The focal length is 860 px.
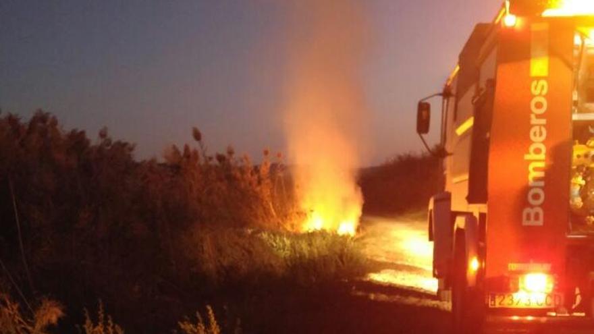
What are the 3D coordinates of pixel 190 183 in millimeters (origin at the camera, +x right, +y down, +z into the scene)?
(-1928, 304, 15523)

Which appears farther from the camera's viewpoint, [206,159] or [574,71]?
[206,159]

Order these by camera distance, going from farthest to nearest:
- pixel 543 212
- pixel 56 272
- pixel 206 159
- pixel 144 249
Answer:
pixel 206 159
pixel 144 249
pixel 56 272
pixel 543 212

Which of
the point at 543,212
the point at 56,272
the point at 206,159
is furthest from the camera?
the point at 206,159

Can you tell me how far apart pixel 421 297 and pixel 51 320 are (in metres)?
5.97

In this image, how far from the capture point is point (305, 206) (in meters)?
19.2

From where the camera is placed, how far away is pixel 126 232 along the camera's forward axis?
13109 mm

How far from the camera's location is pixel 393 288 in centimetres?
1311

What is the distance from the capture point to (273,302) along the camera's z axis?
440 inches

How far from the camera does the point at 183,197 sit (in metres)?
15.0

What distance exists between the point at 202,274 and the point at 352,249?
9.54 ft

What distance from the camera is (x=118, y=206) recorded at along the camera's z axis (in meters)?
13.0

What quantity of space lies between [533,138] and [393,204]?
3201 cm

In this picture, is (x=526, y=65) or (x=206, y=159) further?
(x=206, y=159)

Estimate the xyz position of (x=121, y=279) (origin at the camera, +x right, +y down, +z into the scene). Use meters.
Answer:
(-2.38, 1.51, 11.64)

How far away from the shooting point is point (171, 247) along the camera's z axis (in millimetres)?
13852

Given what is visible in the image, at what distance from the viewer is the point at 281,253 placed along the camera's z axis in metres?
14.5

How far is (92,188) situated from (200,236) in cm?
209

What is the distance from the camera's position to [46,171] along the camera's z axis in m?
12.1

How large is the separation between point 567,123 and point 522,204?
763 mm

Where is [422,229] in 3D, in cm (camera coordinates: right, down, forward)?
(378, 189, 2589)

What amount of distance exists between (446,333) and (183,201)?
21.7 feet

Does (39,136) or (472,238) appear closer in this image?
(472,238)
